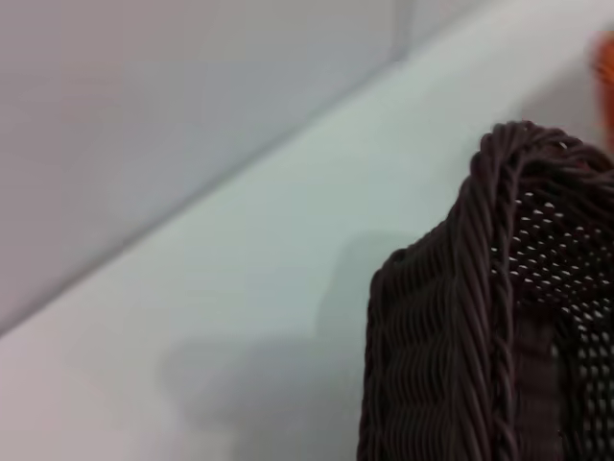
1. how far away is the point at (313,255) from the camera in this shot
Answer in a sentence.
The distance from the camera to the point at (313,255) is 18.2 inches.
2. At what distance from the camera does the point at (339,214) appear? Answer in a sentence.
The range from the camera to the point at (339,214) is 18.8 inches.
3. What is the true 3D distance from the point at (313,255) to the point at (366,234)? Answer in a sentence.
In the real scene, the point at (313,255) and the point at (366,234) are separated by 1.8 inches, point to point.
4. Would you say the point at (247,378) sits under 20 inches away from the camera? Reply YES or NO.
YES
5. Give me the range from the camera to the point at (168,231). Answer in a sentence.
The picture puts the point at (168,231) at a depth of 19.0 inches.
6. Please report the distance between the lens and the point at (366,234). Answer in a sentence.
The point at (366,234) appears at a camera distance of 18.3 inches.
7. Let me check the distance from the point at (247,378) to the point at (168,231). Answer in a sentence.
Measured point to point, the point at (247,378) and the point at (168,231) are 5.6 inches apart.
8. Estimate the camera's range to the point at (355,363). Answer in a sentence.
The range from the camera to the point at (355,363) is 16.4 inches.
